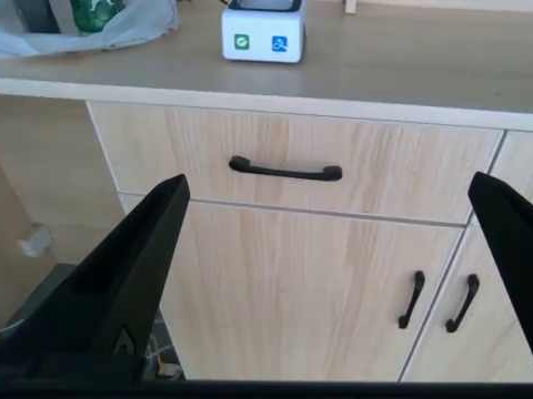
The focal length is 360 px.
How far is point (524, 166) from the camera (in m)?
0.388
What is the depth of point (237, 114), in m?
0.369
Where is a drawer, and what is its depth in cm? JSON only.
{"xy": [284, 171], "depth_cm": 39.8}
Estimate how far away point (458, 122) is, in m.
0.358
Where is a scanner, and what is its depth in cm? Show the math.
Position in the image: (264, 31)
Opposite edges: (222, 32), (304, 32)
Apparent span = 304 - 222 = 82 px
True span ≈ 9.2 cm
Distance = focal length × true span / apparent span = 360 × 9.2 / 82 = 40.4 cm
